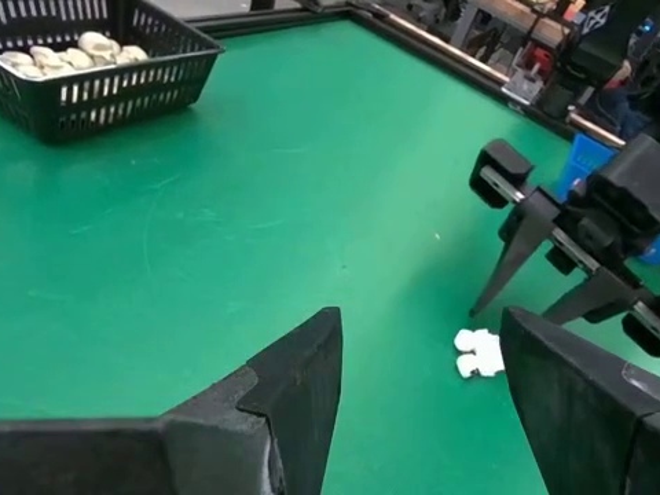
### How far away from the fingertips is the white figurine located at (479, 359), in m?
Approx. 0.180 meters

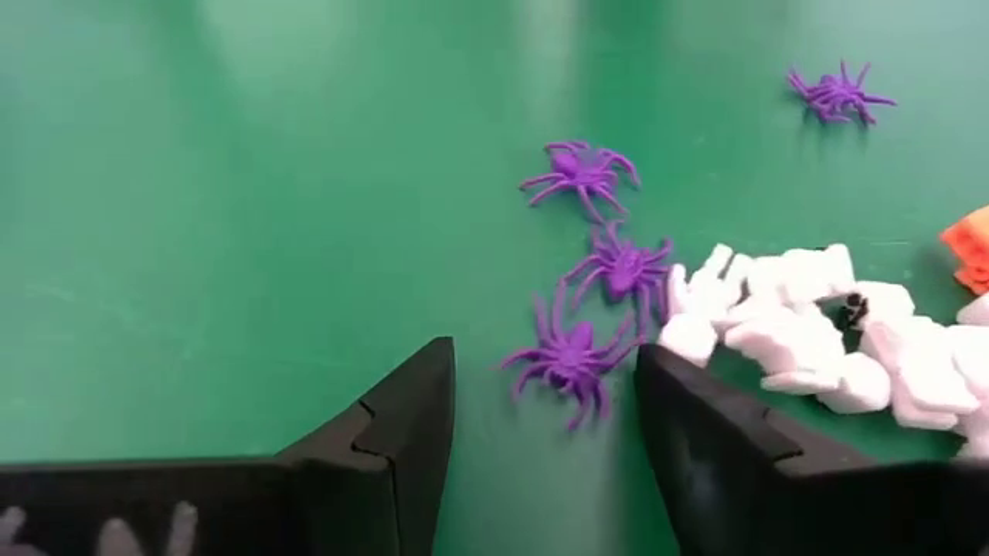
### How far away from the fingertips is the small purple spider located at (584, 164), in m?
Approx. 0.071 meters

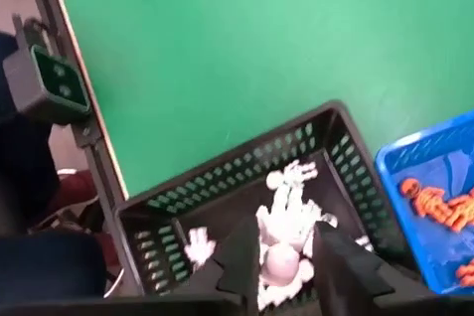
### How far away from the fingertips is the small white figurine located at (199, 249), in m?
Approx. 0.133 meters

